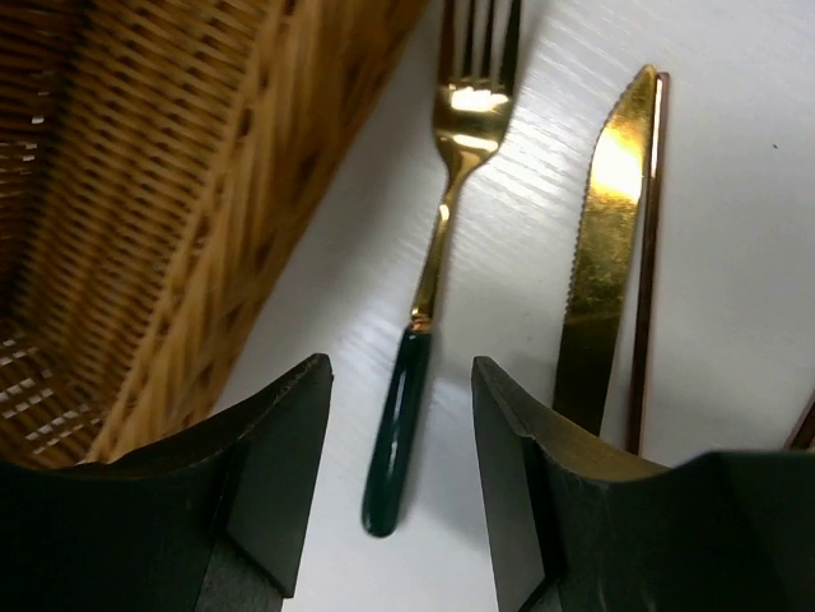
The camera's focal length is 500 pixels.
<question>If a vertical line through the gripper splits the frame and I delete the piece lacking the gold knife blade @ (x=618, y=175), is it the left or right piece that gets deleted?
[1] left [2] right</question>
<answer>1</answer>
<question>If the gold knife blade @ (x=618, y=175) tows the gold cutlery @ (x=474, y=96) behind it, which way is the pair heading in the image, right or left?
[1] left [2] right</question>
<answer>2</answer>
